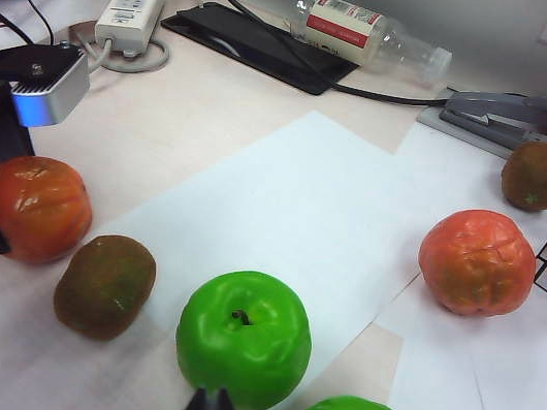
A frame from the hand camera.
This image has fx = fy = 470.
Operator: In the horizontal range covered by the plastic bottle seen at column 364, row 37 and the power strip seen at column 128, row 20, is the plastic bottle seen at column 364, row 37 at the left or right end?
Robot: right
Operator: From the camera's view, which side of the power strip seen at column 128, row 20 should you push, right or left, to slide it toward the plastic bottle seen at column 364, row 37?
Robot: left
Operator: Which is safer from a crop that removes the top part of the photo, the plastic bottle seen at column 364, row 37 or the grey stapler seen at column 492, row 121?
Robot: the grey stapler
